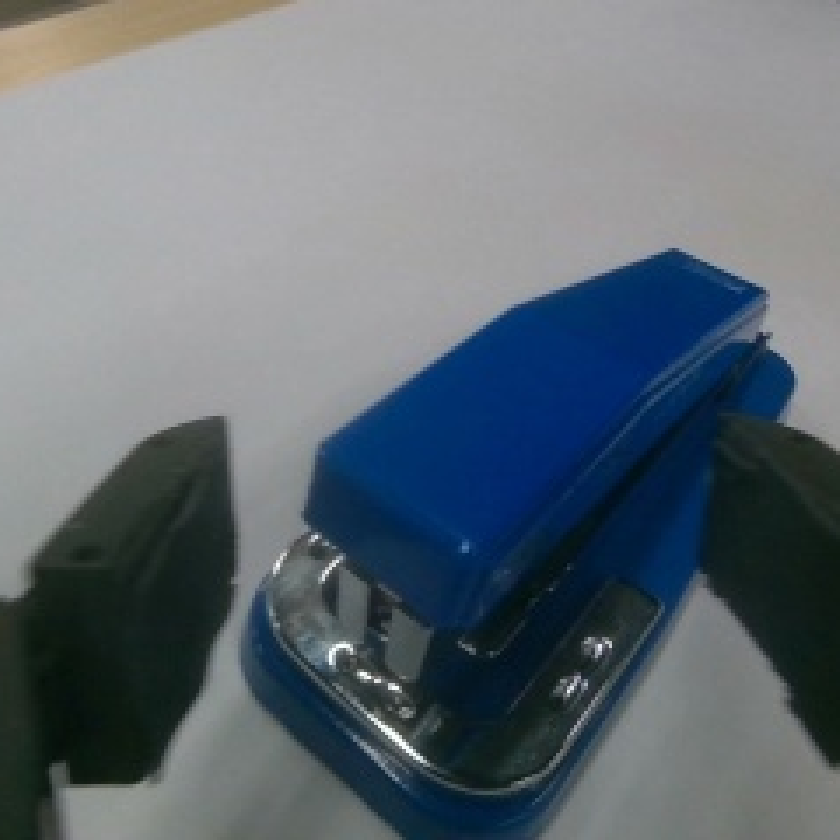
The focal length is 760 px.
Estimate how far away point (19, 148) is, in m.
0.233
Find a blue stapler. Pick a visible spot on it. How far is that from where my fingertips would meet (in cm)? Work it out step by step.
Where the fingertips would meet: pixel (460, 471), depth ≈ 11.4 cm
Blue stapler: pixel (470, 600), depth ≈ 8.4 cm
Forward = object depth - fingertip depth = 8.4 - 11.4 = -3.0 cm
Right of the fingertips ≈ -0.1 cm
Down from the fingertips ≈ 1.2 cm
Distance = √(forward² + right² + down²) = √((-3.0)² + (-0.1)² + 1.2²) = 3.2 cm
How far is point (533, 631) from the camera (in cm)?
11.4
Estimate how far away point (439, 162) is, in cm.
24.8
